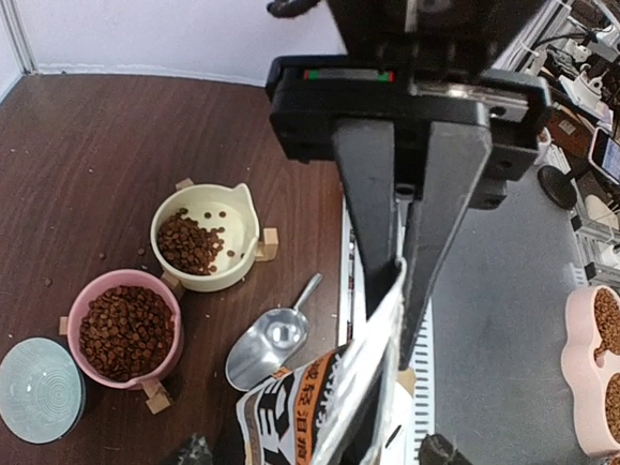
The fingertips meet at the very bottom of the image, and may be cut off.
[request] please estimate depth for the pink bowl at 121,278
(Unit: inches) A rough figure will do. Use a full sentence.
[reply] The distance between the lens and the pink bowl at 121,278 is 14 inches.
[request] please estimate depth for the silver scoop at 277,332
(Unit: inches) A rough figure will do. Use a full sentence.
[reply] The distance between the lens and the silver scoop at 277,332 is 15 inches.
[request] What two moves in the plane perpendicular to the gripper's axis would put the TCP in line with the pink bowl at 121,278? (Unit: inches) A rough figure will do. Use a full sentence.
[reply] The gripper should go 8 inches to the left and 3 inches down.
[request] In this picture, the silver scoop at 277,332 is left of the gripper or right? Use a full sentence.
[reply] Measured against the claw, the silver scoop at 277,332 lies left.
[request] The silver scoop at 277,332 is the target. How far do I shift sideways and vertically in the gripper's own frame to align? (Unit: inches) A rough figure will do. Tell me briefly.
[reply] Go 2 inches to the left and 5 inches down.
